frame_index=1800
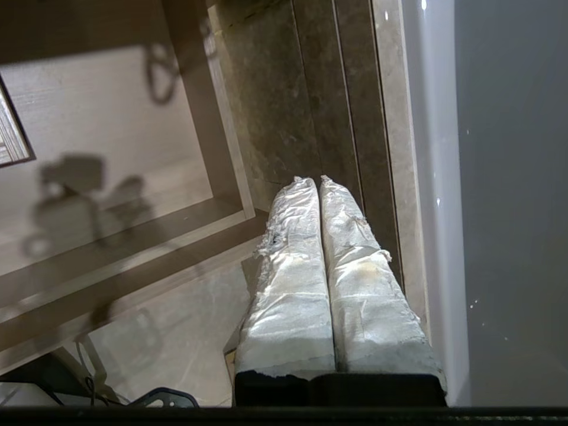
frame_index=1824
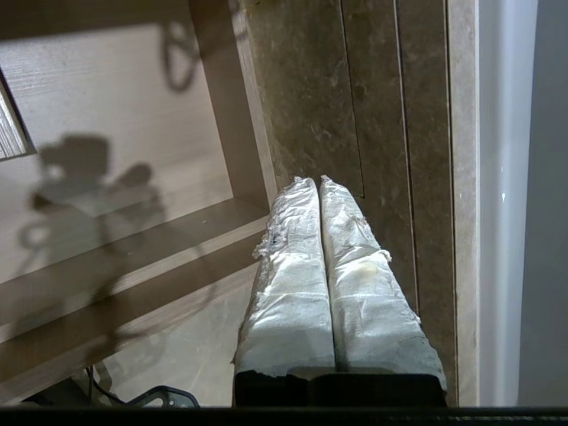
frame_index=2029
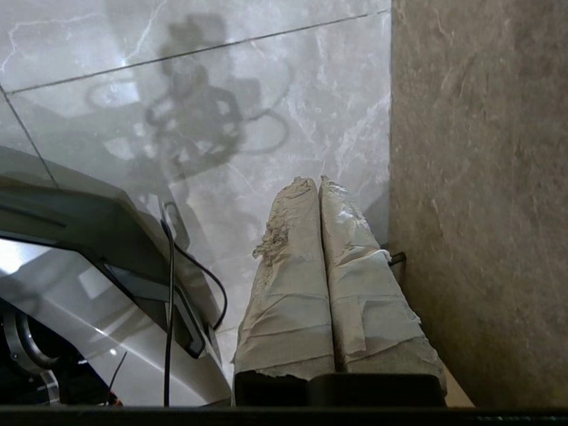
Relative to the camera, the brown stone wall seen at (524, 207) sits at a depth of 44 cm.
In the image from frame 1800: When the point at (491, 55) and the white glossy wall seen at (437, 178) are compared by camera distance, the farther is the white glossy wall seen at (437, 178).
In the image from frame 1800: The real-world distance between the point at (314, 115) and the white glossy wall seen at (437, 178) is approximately 20 cm.
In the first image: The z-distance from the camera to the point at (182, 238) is 56 cm.
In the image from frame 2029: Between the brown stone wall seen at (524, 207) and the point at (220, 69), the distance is 44 cm.
